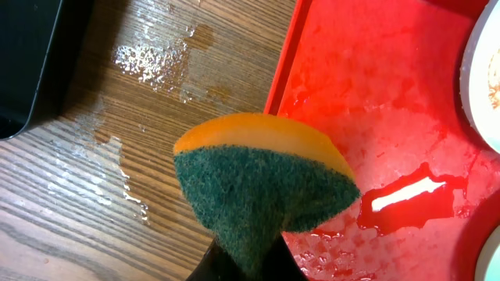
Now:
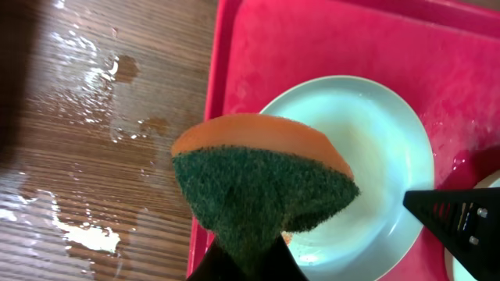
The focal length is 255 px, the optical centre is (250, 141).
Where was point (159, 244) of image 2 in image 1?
hidden
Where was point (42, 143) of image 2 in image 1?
[121, 94]
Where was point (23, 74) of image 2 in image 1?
[116, 30]
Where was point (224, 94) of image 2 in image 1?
[288, 74]
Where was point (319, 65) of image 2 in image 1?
[383, 59]
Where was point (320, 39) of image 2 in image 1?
[389, 34]
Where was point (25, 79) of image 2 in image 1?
[116, 34]
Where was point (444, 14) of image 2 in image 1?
out of view
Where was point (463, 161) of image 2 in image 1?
out of view
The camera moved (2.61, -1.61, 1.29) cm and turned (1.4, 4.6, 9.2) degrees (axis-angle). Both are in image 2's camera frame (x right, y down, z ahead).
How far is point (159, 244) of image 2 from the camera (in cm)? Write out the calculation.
In image 1: hidden, so can't triangulate
Depth ≈ 20.7 cm
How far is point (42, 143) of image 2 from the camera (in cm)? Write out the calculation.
In image 1: (121, 94)
Lens distortion: small
With the camera's turn undone = (121, 94) rotated by (-1.4, -4.6, -9.2) degrees = (89, 122)
Shift in x = 89 - 42 = 47 px
Pixels from centre = 89 - 250 = -161 px
Depth = (focal length * move right - pixels from centre * move ahead) / shift = (255 * 2.61 - (-161) * 1.29) / 47 = (665.55 - (-207.69)) / 47 = 873.24 / 47 = 18.6 cm
